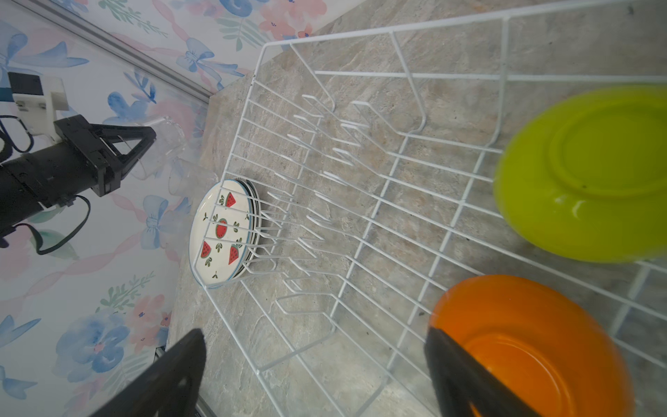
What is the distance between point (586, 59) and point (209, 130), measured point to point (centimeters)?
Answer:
73.6
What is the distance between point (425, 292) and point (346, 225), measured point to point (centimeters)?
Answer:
12.5
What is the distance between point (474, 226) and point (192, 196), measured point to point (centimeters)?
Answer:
67.5
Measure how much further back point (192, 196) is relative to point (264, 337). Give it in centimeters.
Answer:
27.4
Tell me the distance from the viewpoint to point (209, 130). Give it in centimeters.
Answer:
68.8
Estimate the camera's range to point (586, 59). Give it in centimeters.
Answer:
20.0
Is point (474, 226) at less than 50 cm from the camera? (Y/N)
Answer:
Y
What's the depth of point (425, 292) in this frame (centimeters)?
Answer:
25.1
